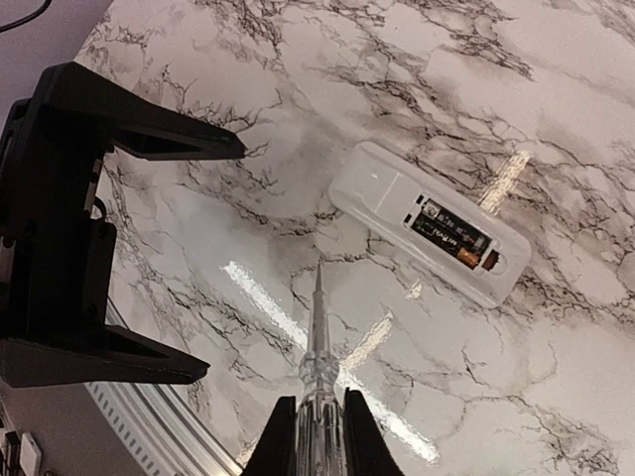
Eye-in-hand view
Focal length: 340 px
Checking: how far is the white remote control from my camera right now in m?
0.196
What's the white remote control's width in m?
0.047
